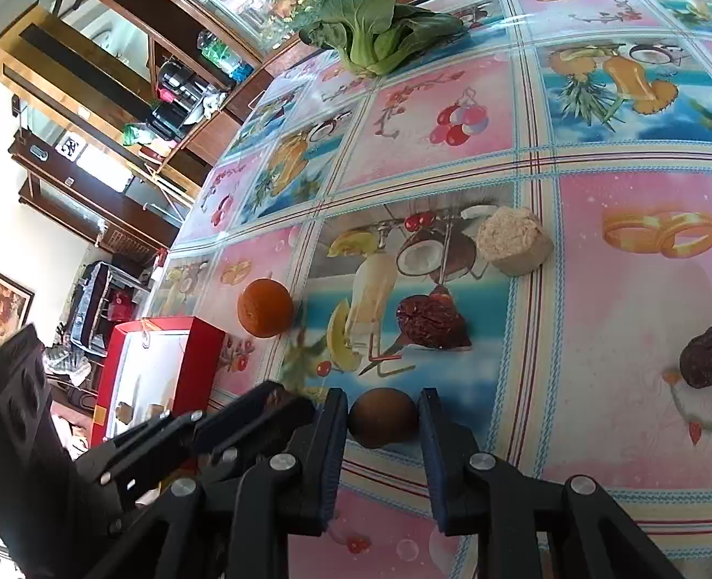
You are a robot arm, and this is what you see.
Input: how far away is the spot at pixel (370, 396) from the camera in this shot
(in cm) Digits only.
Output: 11.7
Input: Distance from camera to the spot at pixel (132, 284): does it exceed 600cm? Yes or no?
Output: No
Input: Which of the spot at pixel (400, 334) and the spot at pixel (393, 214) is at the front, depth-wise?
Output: spot at pixel (400, 334)
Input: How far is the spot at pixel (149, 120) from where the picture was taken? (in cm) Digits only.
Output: 128.6
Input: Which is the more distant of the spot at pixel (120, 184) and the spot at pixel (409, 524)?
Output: spot at pixel (120, 184)
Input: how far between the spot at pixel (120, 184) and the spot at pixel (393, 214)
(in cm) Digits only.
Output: 481.9
